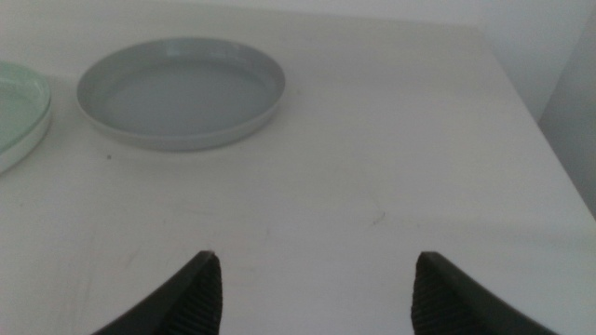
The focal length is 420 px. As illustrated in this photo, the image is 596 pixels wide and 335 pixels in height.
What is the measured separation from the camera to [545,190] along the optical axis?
0.336 m

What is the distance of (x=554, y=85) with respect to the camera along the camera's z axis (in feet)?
2.111

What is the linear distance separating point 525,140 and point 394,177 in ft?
0.464

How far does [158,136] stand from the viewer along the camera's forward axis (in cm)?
32.6

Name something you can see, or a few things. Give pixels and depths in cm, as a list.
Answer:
- light grey-blue bowl (181,89): 41.3 cm

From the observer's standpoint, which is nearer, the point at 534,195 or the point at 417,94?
the point at 534,195

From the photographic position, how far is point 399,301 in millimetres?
255

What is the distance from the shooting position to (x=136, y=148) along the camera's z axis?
0.349 m

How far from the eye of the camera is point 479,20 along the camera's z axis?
1.934 ft

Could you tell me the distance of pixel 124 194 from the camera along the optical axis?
1.015ft

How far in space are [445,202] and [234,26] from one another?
0.358m

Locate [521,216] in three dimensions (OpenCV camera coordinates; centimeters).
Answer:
(16.6, 3.7, 31.4)

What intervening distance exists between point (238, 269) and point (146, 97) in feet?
0.703

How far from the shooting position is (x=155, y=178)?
32.4 centimetres

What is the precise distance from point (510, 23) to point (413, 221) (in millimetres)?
429

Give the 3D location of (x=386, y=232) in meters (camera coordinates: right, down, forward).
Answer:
(0.061, 0.046, 0.296)

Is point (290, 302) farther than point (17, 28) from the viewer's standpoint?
No

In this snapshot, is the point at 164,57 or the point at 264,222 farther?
the point at 164,57
